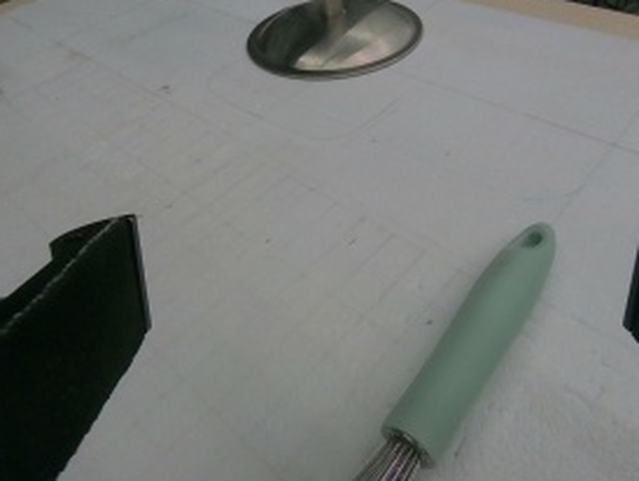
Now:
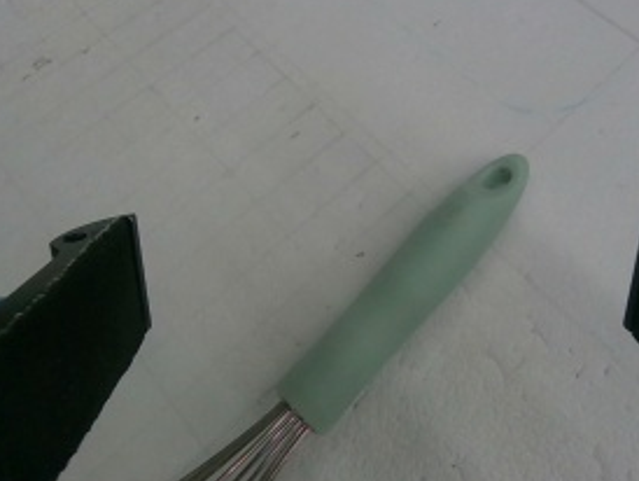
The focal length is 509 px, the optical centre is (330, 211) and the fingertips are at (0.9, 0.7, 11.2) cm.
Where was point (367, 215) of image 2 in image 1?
[427, 292]
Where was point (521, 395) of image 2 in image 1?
[611, 421]
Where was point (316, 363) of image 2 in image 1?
[413, 402]
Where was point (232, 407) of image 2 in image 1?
[337, 472]
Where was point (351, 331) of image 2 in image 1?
[439, 370]
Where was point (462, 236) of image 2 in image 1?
[516, 284]
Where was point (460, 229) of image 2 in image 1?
[512, 279]
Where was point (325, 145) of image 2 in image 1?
[379, 245]
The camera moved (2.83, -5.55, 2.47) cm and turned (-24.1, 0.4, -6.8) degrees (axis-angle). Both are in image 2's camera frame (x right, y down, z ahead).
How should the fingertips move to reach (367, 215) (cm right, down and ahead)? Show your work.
In image 1: (427, 292)
Lens distortion: small
With the camera's turn undone = (427, 292) rotated by (24.1, -0.4, 6.8) degrees = (428, 86)
Shift in y = 86 - 215 = -129 px
Pixels from centre = 86 - 211 = -125 px
Depth = (focal length × move down - pixels from centre × move ahead) / shift = (509 × (-5.55) - (-125) × 2.47) / (-129) = (-2824.95 - (-308.75)) / (-129) = -2516.2 / (-129) = 19.5 cm
Right of the camera = (x - centre x) × depth / focal length = (367 - 330) × 19.5 / 509 = 1.4 cm
Down from the camera = (y - centre y) × depth / focal length = (215 - 211) × 19.5 / 509 = 0.2 cm
From the fingertips = (right, down, depth) - fingertips = (1.4, 0.2, 19.5) - (0.9, 0.7, 11.2) = (0.5, -0.5, 8.3) cm
Between the fingers? no
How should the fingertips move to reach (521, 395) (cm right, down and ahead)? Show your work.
In image 1: (611, 421)
Lens distortion: small
With the camera's turn undone = (611, 421) rotated by (24.1, -0.4, 6.8) degrees = (570, 224)
Shift in y = 224 - 395 = -171 px
Pixels from centre = 224 - 211 = 13 px
Depth = (focal length × move down - pixels from centre × move ahead) / shift = (509 × (-5.55) - 13 × 2.47) / (-171) = (-2824.95 - 32.11) / (-171) = -2857.06 / (-171) = 16.7 cm
Right of the camera = (x - centre x) × depth / focal length = (521 - 330) × 16.7 / 509 = 6.3 cm
Down from the camera = (y - centre y) × depth / focal length = (395 - 211) × 16.7 / 509 = 6.0 cm
From the fingertips = (right, down, depth) - fingertips = (6.3, 6.0, 16.7) - (0.9, 0.7, 11.2) = (5.4, 5.3, 5.5) cm
Between the fingers? no
